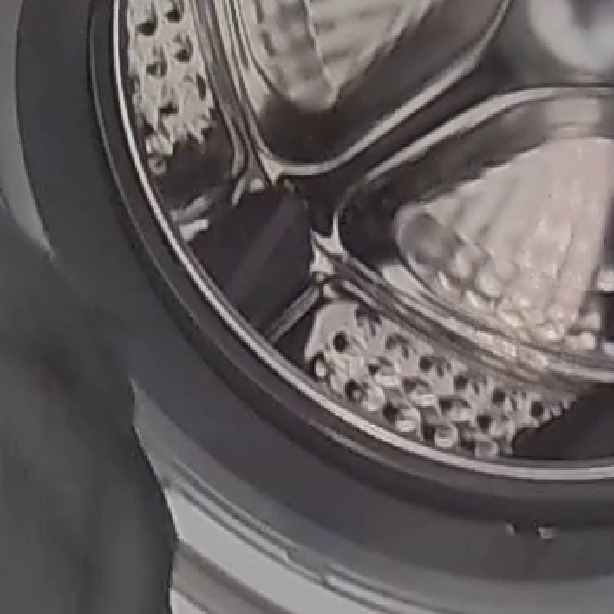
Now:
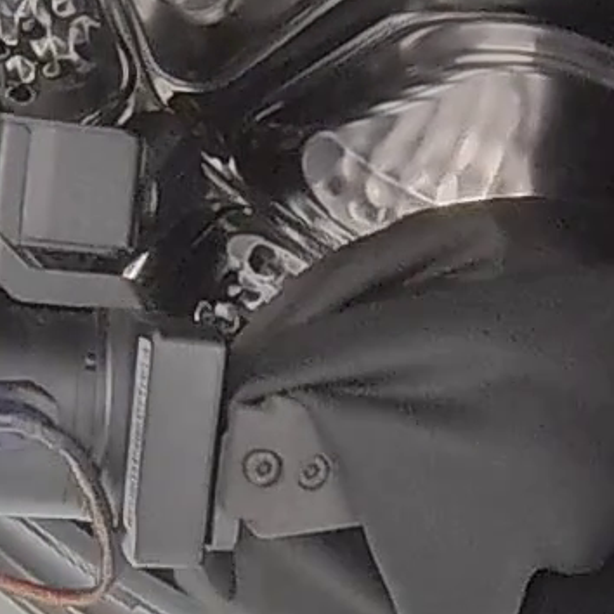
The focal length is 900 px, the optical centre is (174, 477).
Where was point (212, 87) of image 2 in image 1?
[321, 168]
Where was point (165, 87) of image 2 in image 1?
[274, 169]
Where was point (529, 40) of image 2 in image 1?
out of view
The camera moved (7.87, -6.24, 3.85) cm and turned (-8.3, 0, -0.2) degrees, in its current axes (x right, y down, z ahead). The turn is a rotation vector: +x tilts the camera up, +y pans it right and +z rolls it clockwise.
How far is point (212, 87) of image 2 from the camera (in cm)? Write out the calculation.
In image 1: (321, 168)
Lens distortion: too large to triangulate
Depth ≈ 51.7 cm
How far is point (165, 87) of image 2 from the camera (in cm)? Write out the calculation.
In image 1: (274, 169)
Lens distortion: too large to triangulate
Depth ≈ 53.4 cm
